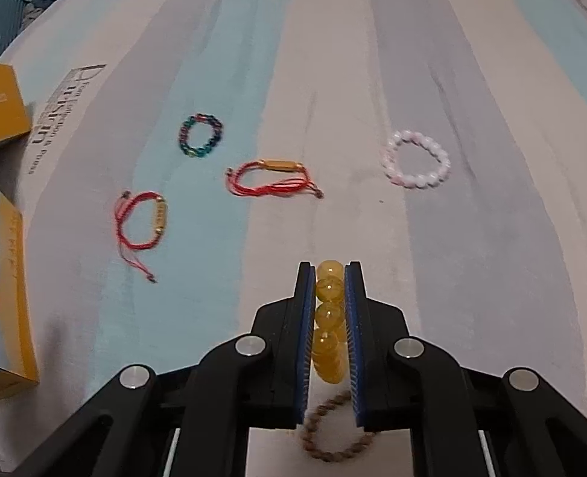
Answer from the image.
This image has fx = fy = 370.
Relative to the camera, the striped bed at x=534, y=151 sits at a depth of 33.4 cm.
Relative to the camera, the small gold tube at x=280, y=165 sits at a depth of 36.2 cm.
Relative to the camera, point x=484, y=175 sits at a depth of 33.0 cm.
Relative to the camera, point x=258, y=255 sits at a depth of 32.7 cm.
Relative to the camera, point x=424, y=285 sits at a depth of 29.3 cm.
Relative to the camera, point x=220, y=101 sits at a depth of 44.4 cm.
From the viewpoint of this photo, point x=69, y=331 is 31.6 cm away.
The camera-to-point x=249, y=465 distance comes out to 24.9 cm.
